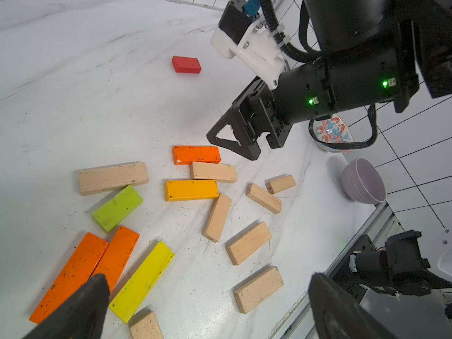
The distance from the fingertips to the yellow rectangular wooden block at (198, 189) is 251 millimeters.
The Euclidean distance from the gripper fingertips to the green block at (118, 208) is 216 millimeters.
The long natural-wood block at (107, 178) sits 236 millimeters from the gripper's fingertips.
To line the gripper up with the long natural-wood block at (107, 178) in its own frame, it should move 132 millimeters left and 58 millimeters down.
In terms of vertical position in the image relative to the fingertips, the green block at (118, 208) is further up.
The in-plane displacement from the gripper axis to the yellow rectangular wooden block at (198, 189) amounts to 8 millimeters left and 102 millimeters down.
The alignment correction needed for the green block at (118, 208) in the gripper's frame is 114 millimeters left and 86 millimeters down.
